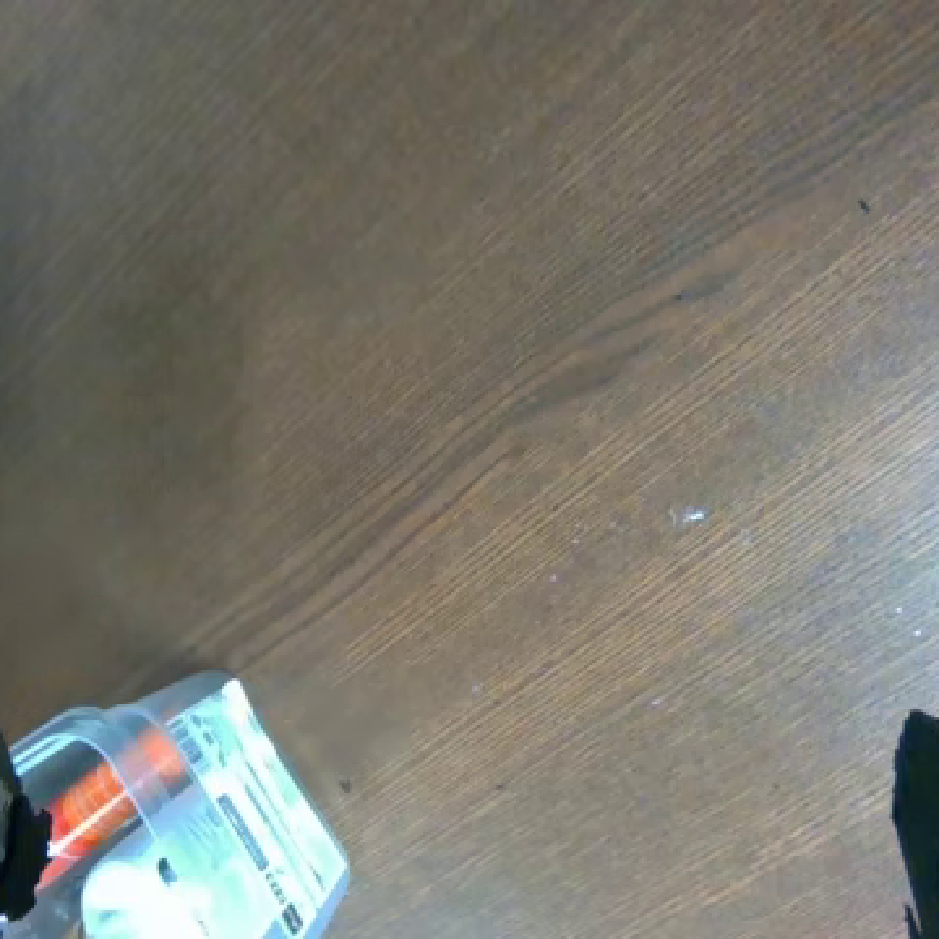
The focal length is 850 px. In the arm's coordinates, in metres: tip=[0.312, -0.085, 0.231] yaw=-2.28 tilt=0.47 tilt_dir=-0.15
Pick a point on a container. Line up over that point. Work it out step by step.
Container: pixel (194, 726)
Spot straight below the gripper: (588, 534)
Gap right in the picture ~ -0.143 m
Gap up in the picture ~ -0.073 m
Picture right, in the arm's axes = (cos(yaw), sin(yaw)) = (cos(-2.28), sin(-2.28)) = (-0.651, -0.759)
Picture up, in the arm's axes = (-sin(yaw), cos(yaw)) = (0.759, -0.651)
Move = gap right * picture right + gap up * picture up = -0.143 * (-0.651, -0.759) + (-0.073) * (0.759, -0.651) = (0.038, 0.156) m
New position = tip + move = (0.312, -0.085) + (0.038, 0.156) = (0.350, 0.071) m
Length of the move = sqrt(0.038**2 + 0.156**2) = 0.161 m
Lined up already (within 0.02 m)? 0.161 >= 0.02, so no
